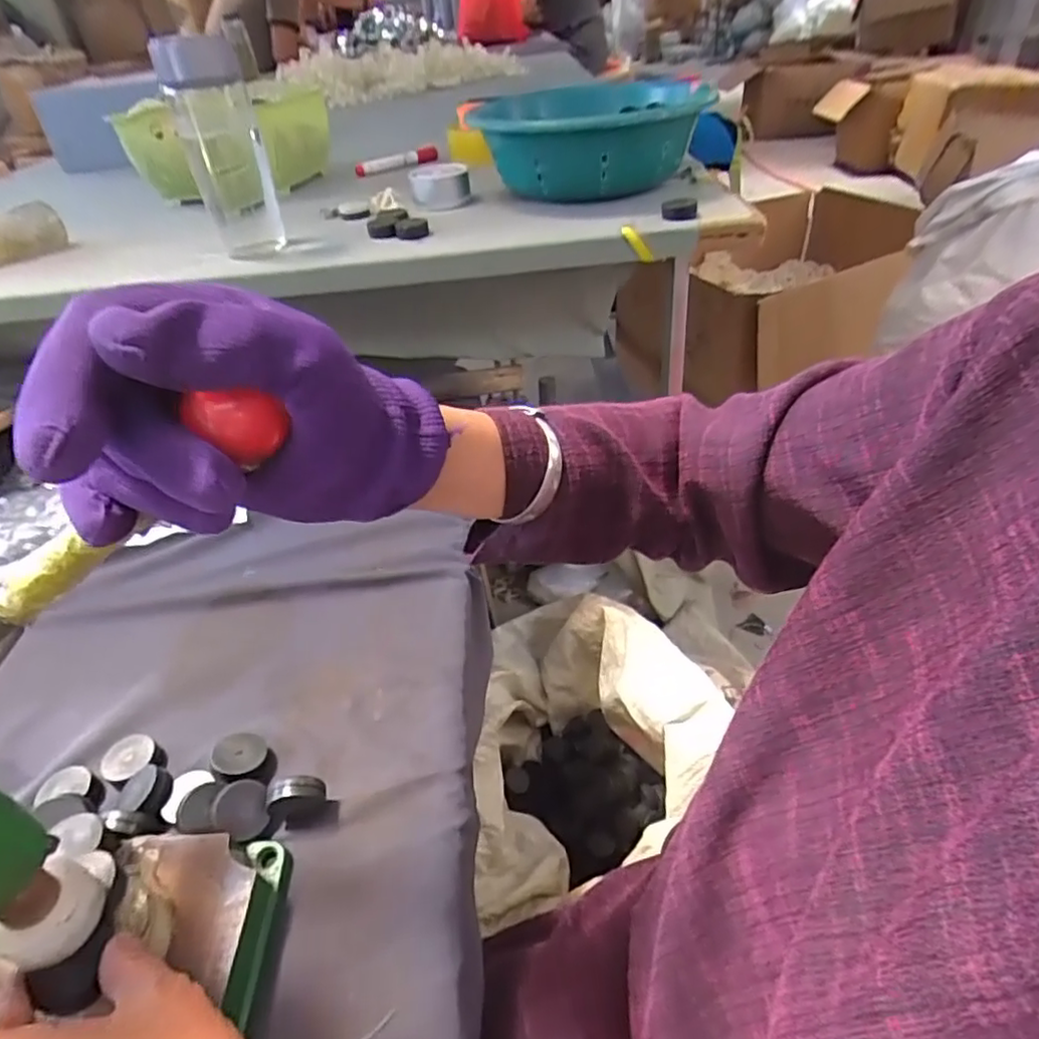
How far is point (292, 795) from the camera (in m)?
0.372
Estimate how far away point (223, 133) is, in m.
0.582
